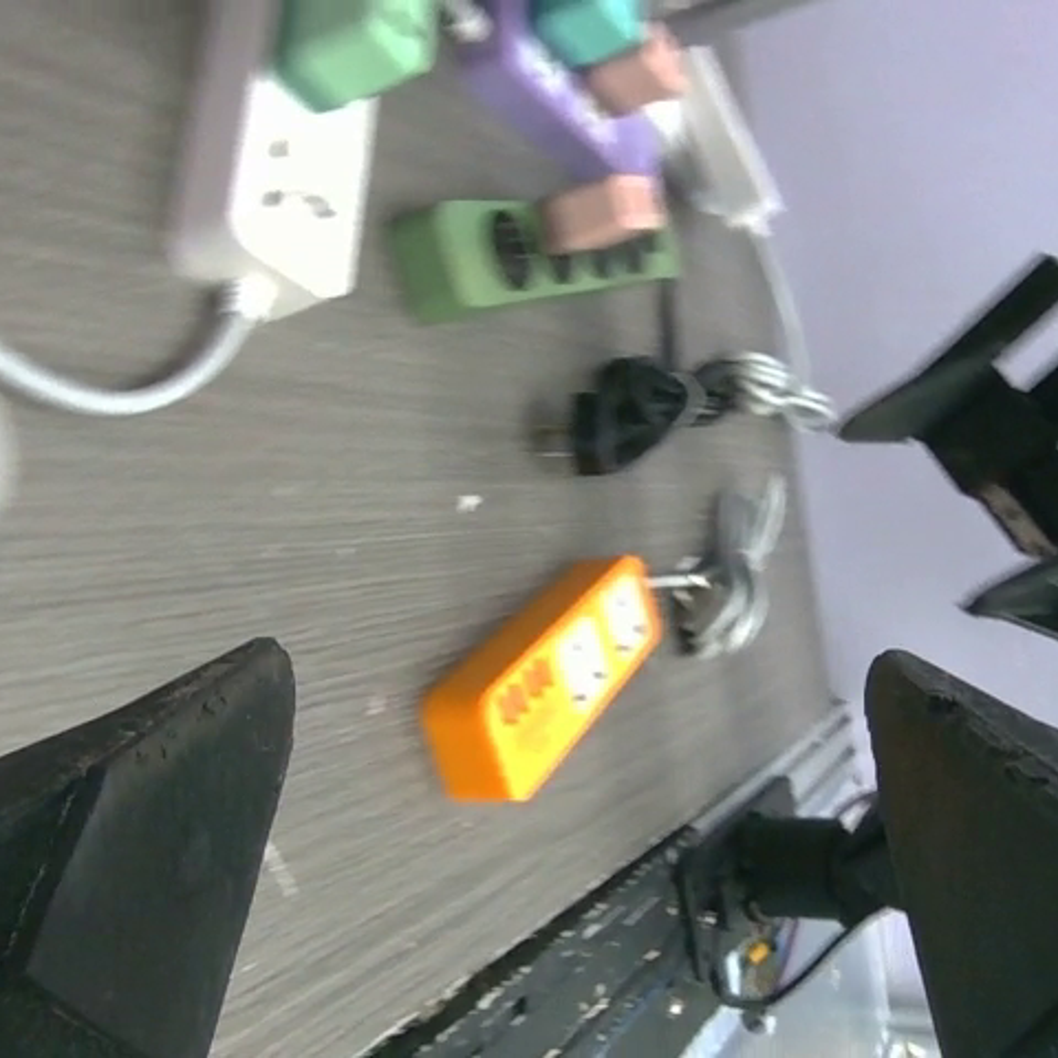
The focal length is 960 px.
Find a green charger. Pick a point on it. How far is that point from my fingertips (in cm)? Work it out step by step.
Where the fingertips would meet: at (574, 650), depth: about 14.9 cm
Green charger: at (477, 265), depth: about 39.7 cm
Forward = object depth - fingertip depth = 39.7 - 14.9 = 24.8 cm
Right of the fingertips: about -4.5 cm
Down from the fingertips: about -13.0 cm
Total distance = sqrt(forward^2 + right^2 + down^2) = sqrt(24.8^2 + (-4.5)^2 + (-13.0)^2) = 28.4 cm
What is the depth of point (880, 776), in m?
0.138
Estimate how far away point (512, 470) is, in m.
0.454
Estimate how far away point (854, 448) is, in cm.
85.9
